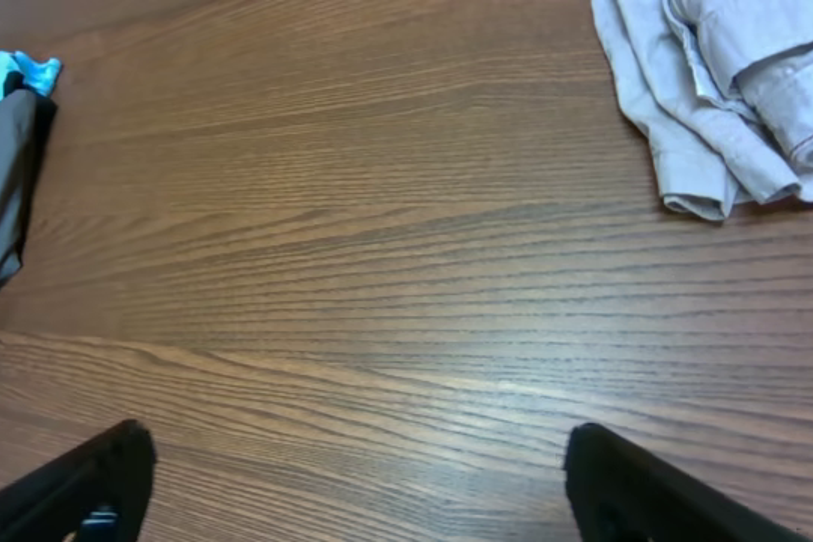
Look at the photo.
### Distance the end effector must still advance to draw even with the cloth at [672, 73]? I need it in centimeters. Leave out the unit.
25.4

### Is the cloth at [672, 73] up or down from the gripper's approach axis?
up

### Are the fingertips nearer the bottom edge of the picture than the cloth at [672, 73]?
yes

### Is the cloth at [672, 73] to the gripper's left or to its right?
right

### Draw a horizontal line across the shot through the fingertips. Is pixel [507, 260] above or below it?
above

